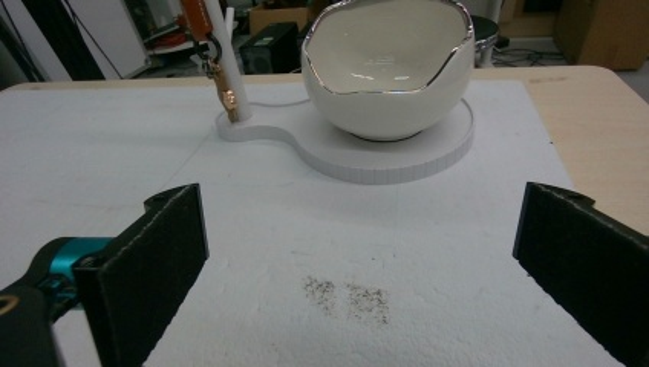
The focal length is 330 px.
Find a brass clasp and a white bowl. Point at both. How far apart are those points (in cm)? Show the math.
Brass clasp: at (225, 92), depth ≈ 31.5 cm
White bowl: at (388, 64), depth ≈ 31.5 cm
Difference in the image plane ≈ 15.6 cm
Depth difference = 31.5 − 31.5 = 0.0 cm
Total distance = √(difference in the image plane² + depth difference²) = √(15.6² + 0.0²) = 15.6 cm
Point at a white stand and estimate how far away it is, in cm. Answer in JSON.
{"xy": [398, 150], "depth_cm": 27.0}
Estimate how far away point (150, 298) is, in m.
0.065
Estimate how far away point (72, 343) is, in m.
0.189
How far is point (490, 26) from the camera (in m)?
1.077
